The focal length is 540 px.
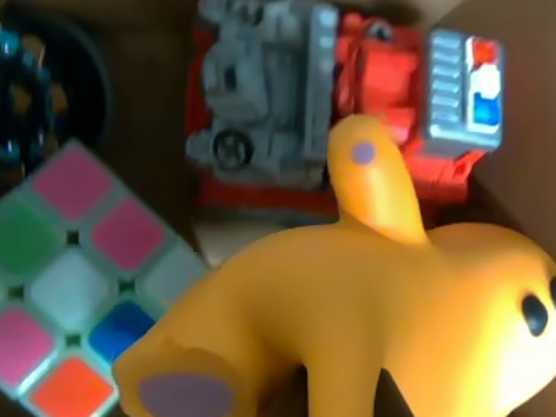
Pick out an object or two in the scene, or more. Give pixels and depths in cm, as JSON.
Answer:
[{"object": "yellow toy", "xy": [378, 306], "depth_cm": 9.2}, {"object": "red truck", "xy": [344, 97], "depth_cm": 15.7}, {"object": "colour cube", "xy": [45, 289], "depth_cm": 14.1}]

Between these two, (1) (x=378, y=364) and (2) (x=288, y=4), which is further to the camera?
(2) (x=288, y=4)

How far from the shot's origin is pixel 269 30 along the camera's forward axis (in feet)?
0.52

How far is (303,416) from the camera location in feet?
0.25

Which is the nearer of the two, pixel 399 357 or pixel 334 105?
pixel 399 357

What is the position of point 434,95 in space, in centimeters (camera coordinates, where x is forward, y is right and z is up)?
(14.5, 4.3, 3.1)

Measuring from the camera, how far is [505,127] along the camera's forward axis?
0.552 feet

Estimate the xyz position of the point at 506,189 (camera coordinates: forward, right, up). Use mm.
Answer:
(170, 75, 6)

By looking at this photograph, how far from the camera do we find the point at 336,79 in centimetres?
15.9

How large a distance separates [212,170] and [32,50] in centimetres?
6.7

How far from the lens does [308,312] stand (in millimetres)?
91

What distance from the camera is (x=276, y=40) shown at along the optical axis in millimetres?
158

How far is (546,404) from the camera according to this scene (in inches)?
6.48

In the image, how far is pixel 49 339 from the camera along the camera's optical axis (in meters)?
0.14

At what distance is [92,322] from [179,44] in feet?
0.37

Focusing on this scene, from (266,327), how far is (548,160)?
0.353 ft

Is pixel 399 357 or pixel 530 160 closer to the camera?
pixel 399 357

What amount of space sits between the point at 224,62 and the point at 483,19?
0.289 feet
